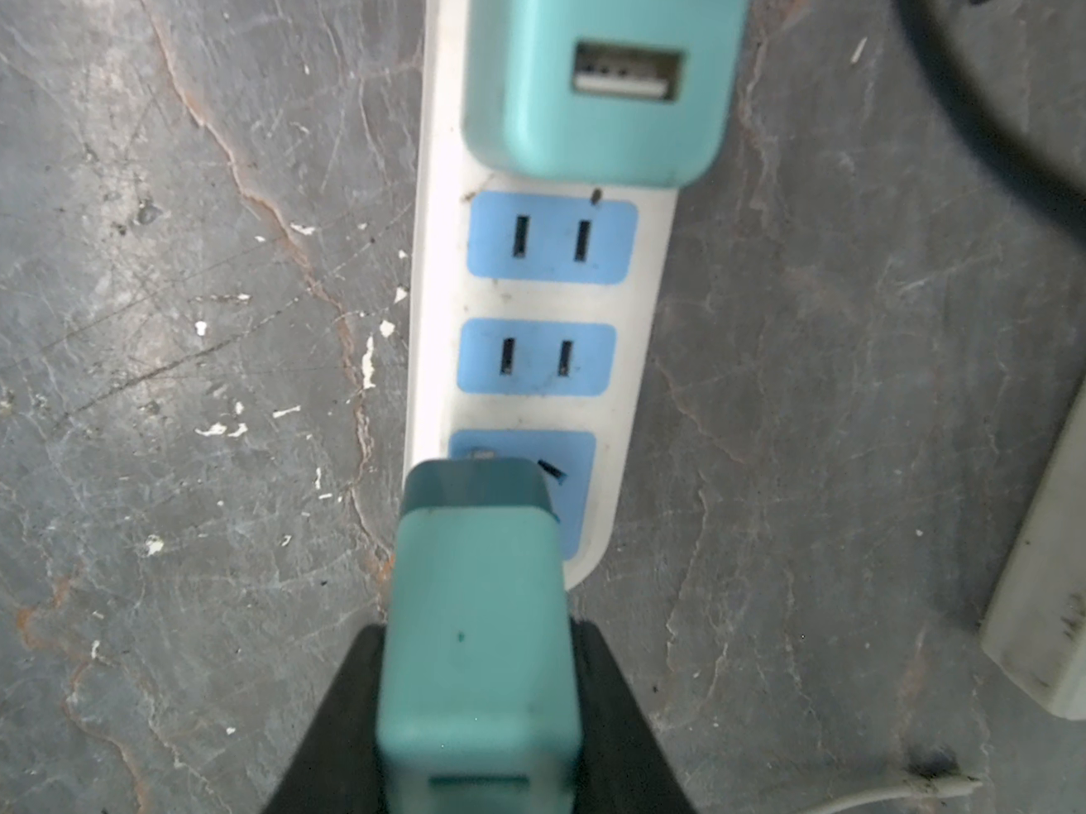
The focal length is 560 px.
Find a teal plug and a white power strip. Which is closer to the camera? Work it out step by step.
Teal plug: pixel (476, 725), depth ≈ 6.7 cm
White power strip: pixel (460, 422), depth ≈ 12.1 cm
Compare the depths: 6.7 < 12.1
Closer: teal plug
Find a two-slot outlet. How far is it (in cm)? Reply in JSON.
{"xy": [537, 239], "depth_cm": 11.0}
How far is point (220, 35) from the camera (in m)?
0.117
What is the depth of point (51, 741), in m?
0.173
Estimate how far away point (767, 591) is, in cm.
18.9
